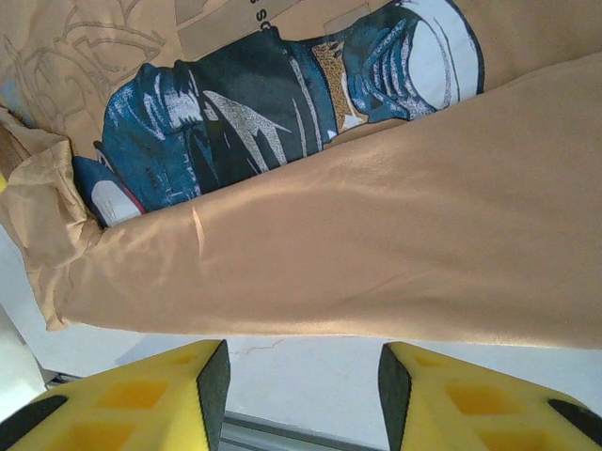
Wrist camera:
19 centimetres — is the point at (89, 285) closer than that to the camera? Reply YES or NO.
=> NO
20 centimetres — is the point at (467, 163) closer than that to the camera? Reply YES or NO.
=> YES
30 centimetres — is the point at (247, 82) closer than that to the camera? Reply YES or NO.
=> YES
